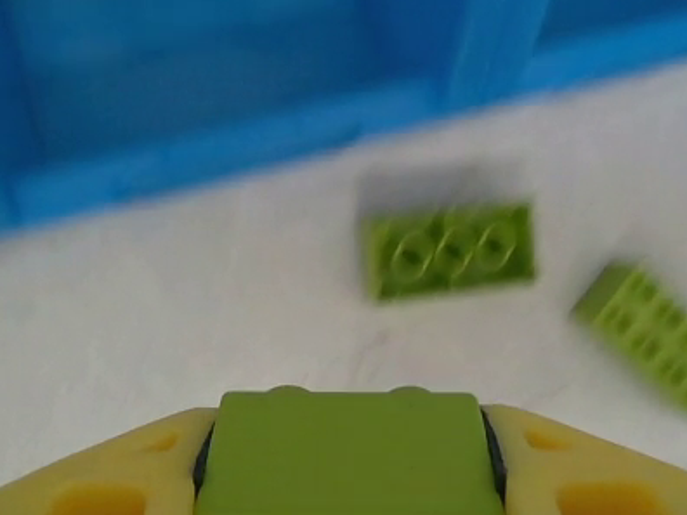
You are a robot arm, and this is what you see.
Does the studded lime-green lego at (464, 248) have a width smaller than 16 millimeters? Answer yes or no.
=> no
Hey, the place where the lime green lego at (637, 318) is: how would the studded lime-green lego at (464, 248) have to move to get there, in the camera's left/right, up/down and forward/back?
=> right 70 millimeters, down 28 millimeters, forward 14 millimeters
